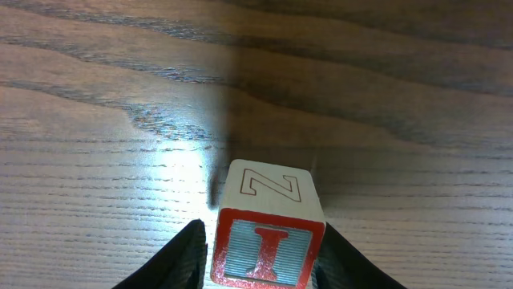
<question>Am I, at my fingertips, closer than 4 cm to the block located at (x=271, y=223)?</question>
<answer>Yes.</answer>
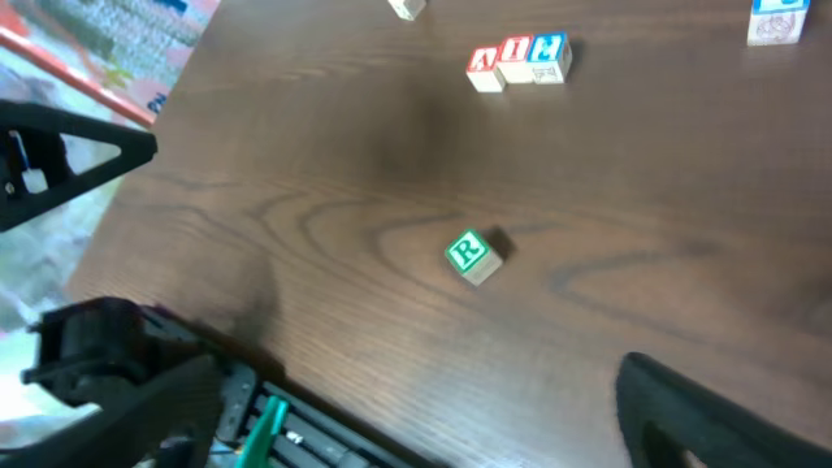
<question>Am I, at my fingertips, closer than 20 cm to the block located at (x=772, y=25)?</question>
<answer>No.</answer>
